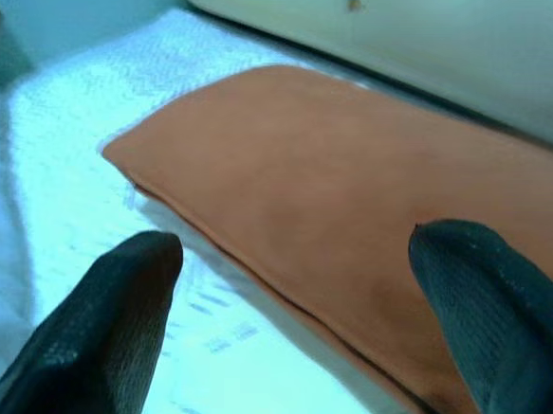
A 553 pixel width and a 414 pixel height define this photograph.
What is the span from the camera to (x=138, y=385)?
0.241 feet

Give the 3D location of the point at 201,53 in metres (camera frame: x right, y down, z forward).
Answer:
(-0.136, -0.280, 0.704)

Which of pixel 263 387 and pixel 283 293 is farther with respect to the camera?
pixel 263 387

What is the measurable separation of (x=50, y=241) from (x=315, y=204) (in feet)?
1.056

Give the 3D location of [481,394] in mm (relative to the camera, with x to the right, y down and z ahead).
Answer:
(40, 37, 75)

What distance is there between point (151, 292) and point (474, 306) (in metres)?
0.064

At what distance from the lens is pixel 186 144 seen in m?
0.335

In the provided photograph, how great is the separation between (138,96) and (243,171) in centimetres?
41.8

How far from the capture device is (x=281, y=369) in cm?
28.4

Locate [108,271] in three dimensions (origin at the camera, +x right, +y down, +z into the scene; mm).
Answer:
(-31, 12, 71)

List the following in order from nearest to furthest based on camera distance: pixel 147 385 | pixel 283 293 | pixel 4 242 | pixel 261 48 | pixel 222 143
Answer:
1. pixel 147 385
2. pixel 283 293
3. pixel 222 143
4. pixel 4 242
5. pixel 261 48

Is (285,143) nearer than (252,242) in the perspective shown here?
No

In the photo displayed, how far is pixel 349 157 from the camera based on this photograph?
11.02 inches

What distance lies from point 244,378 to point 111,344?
244 mm

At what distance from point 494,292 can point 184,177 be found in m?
0.268

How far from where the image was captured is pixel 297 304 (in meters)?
0.222

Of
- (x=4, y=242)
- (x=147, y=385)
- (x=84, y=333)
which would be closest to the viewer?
(x=84, y=333)

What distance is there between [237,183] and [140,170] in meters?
0.099

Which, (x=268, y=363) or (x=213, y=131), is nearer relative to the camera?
(x=268, y=363)

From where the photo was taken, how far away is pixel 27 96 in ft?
2.249

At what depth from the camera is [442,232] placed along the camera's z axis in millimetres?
86

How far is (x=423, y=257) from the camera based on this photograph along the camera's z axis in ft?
0.310

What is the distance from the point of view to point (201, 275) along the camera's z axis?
350 millimetres
